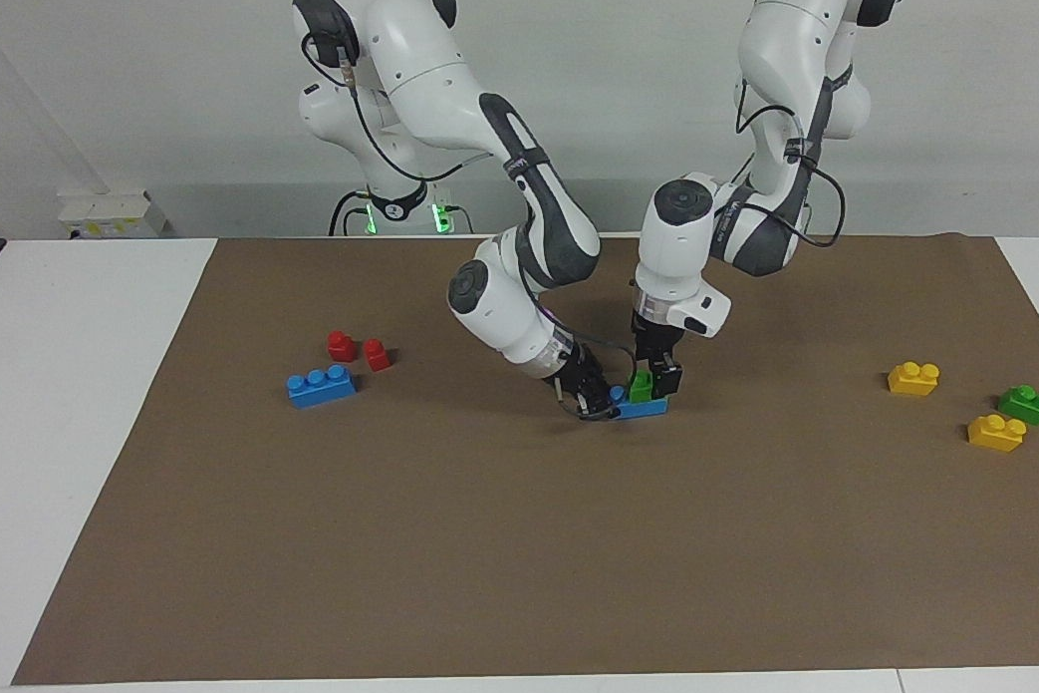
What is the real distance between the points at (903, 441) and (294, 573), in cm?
93.7
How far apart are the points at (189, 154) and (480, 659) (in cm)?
170.8
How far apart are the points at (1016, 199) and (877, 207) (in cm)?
46.7
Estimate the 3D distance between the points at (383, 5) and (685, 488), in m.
0.759
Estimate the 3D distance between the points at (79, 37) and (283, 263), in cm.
92.5
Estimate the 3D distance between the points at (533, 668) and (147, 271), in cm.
102.7
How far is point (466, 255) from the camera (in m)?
1.210
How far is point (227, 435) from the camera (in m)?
0.968
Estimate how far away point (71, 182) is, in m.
1.818
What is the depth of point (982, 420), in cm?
98.1
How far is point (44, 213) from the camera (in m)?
1.890
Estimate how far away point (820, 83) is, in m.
0.747
